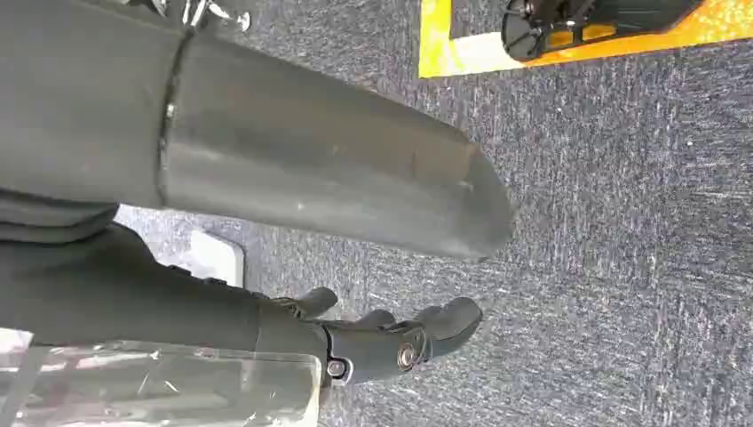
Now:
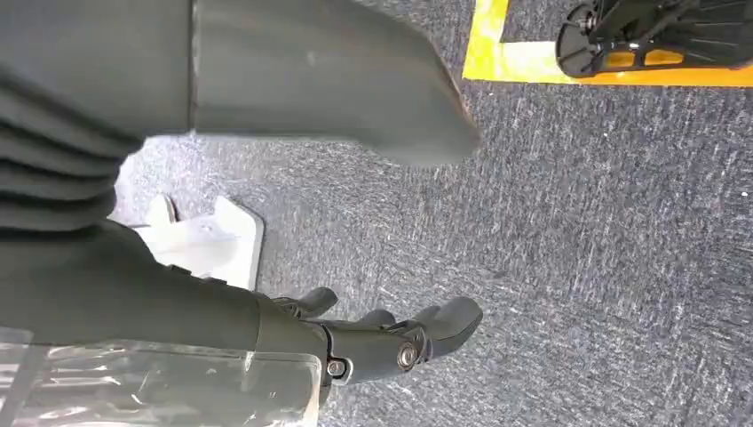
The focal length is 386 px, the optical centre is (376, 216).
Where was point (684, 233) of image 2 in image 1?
[644, 188]
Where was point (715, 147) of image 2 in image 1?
[657, 105]
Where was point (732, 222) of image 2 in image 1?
[684, 171]
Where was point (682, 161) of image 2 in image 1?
[631, 122]
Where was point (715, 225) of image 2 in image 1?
[670, 176]
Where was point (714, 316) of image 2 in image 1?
[684, 260]
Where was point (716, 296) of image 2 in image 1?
[682, 241]
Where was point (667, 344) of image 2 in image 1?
[648, 295]
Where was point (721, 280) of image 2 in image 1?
[684, 225]
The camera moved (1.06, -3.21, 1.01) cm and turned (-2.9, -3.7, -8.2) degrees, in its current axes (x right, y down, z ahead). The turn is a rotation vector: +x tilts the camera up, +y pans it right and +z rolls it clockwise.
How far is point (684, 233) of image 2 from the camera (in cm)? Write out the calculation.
In image 1: (644, 188)
Lens distortion: small
With the camera's turn undone = (644, 188) rotated by (2.9, 3.7, 8.2) degrees = (686, 209)
Disparity in y = 209 - 233 = -24 px
Pixels from centre = 209 - 216 = -7 px
Depth = (focal length · move down - pixels from centre · move ahead) / disparity = (386 · (-3.21) - (-7) · 1.01) / (-24) = (-1239.06 - (-7.07)) / (-24) = -1231.99 / (-24) = 51.3 cm
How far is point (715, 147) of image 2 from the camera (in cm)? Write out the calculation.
In image 1: (657, 105)
Lens distortion: small
With the camera's turn undone = (657, 105) rotated by (2.9, 3.7, 8.2) degrees = (717, 123)
Disparity in y = 123 - 147 = -24 px
Pixels from centre = 123 - 216 = -93 px
Depth = (focal length · move down - pixels from centre · move ahead) / disparity = (386 · (-3.21) - (-93) · 1.01) / (-24) = (-1239.06 - (-93.93)) / (-24) = -1145.13 / (-24) = 47.7 cm
